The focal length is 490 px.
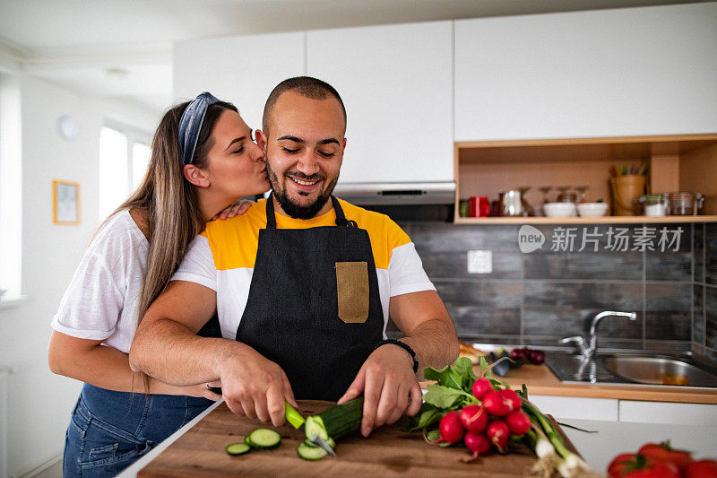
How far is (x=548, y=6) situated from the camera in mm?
2395

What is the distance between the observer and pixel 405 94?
2.33 meters

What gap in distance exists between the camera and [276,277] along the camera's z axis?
1262 mm

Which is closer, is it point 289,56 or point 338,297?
point 338,297

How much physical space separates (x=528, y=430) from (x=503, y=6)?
85.9 inches

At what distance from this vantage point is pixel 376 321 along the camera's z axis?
51.9 inches

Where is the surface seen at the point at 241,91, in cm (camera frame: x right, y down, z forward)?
(-59, -74, 245)

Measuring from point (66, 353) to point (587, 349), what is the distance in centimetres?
233

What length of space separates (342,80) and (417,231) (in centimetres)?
95

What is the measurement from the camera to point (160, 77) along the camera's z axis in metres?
3.26

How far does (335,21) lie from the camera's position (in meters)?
2.59

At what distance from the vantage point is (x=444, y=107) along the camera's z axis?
2309mm

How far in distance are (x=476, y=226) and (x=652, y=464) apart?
7.03 feet

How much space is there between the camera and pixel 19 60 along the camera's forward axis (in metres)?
2.97

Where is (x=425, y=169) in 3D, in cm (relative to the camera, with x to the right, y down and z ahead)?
(32, -33, 233)

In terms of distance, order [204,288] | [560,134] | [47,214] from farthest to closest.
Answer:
[47,214] → [560,134] → [204,288]

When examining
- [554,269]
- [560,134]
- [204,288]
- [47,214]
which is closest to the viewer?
[204,288]

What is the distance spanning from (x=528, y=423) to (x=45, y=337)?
3.36 meters

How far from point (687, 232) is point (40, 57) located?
3872 millimetres

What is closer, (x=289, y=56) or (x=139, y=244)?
(x=139, y=244)

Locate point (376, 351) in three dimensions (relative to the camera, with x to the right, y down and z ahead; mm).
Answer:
(40, 244, 1050)

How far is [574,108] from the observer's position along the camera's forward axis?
2.22 m
